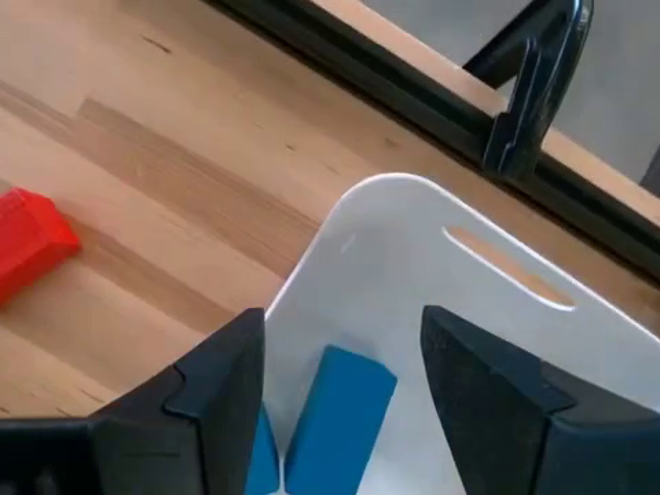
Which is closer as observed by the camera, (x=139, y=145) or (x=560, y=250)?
(x=139, y=145)

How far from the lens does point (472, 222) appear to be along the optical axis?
15.8 cm

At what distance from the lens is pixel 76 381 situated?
208 millimetres

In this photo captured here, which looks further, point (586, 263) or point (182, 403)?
point (586, 263)

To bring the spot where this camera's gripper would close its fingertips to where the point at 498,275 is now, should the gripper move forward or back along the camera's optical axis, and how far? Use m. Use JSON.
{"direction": "forward", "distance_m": 0.080}

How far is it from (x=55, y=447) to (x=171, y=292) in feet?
0.622

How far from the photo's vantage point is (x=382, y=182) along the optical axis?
14.9 centimetres

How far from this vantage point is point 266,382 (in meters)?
0.218

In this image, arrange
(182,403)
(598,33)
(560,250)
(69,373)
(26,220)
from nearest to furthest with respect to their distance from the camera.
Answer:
(182,403) → (26,220) → (69,373) → (560,250) → (598,33)

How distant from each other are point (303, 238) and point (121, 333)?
10.1cm

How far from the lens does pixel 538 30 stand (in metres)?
0.219

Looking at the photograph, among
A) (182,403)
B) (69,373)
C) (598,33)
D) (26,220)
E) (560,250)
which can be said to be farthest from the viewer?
(598,33)

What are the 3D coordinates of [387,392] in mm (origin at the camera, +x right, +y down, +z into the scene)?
(25, 64, 199)

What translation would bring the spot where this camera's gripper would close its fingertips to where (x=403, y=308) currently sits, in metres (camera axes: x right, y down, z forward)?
(0.033, 0.012, 0.120)

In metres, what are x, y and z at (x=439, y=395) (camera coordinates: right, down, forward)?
(0.023, 0.031, 0.095)

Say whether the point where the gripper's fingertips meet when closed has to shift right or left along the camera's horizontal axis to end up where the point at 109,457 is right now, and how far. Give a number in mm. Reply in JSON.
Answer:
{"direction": "left", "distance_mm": 24}

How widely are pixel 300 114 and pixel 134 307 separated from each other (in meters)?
0.127

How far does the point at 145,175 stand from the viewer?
0.216 metres

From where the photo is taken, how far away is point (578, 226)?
0.781 feet

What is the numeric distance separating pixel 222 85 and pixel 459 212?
138 millimetres

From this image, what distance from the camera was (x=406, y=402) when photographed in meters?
0.228

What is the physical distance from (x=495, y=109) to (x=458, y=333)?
7.23 inches

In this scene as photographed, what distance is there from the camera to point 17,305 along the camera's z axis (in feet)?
0.671

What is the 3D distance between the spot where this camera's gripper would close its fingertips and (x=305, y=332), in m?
0.116

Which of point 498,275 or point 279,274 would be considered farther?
point 279,274

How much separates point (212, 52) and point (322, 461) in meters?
0.201

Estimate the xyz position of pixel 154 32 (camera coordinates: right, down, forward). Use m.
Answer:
(-0.088, -0.108, 0.218)
